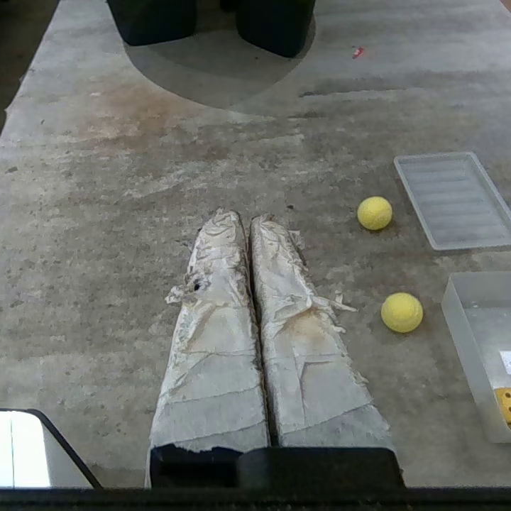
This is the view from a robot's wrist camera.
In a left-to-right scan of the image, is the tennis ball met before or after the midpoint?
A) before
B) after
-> B)
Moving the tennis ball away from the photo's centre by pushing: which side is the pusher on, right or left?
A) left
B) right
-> A)
